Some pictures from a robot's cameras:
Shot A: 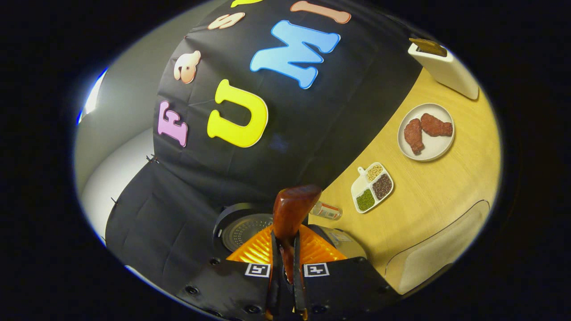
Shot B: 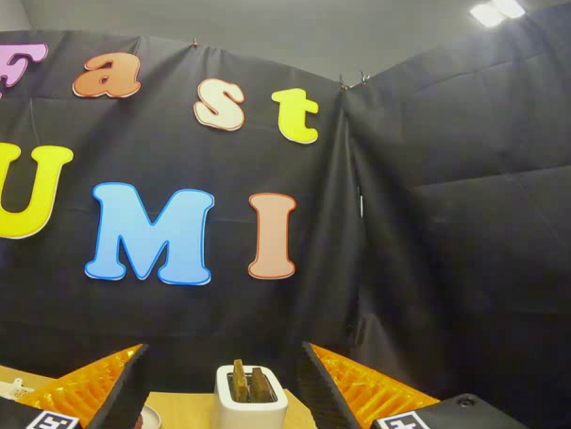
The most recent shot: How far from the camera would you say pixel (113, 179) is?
Maybe 80.6 cm.

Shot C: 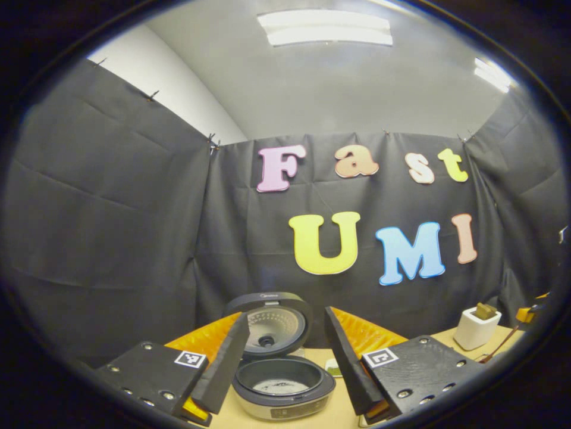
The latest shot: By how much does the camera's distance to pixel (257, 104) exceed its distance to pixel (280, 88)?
The gap is 37.6 cm.

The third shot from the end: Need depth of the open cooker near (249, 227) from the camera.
It's about 36.5 cm away.

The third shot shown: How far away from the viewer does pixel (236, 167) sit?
Somewhere near 124.7 cm.

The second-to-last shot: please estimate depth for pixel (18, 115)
Its depth is about 65.9 cm.

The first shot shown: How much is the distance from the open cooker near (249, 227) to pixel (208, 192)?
I get 83.7 cm.

